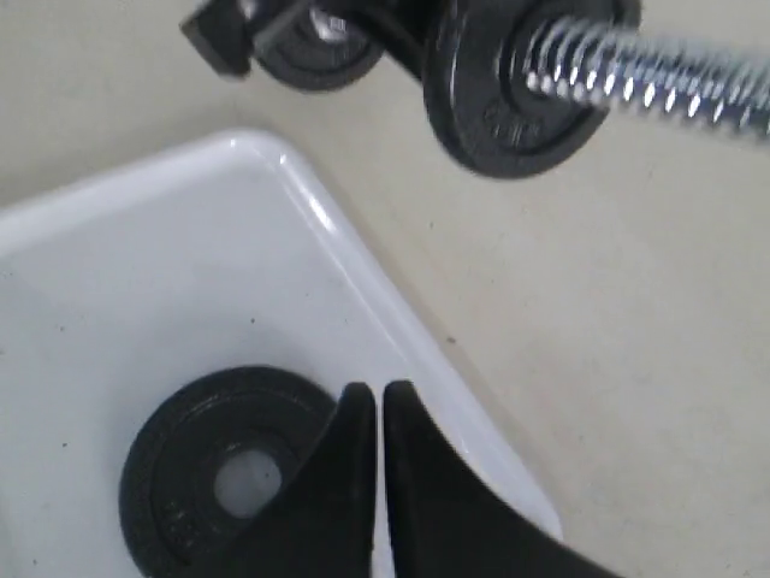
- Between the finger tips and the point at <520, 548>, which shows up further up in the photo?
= The finger tips
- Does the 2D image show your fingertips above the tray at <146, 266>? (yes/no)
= No
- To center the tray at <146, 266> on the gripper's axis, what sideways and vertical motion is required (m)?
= 0.110 left and 0.025 down
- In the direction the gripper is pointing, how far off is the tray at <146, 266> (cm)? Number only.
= 16.1
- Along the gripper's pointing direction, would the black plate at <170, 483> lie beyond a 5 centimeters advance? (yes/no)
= Yes
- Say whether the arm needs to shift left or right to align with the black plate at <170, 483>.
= left
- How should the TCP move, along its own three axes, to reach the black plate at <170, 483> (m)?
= 0.080 left, 0.081 down and 0.080 forward
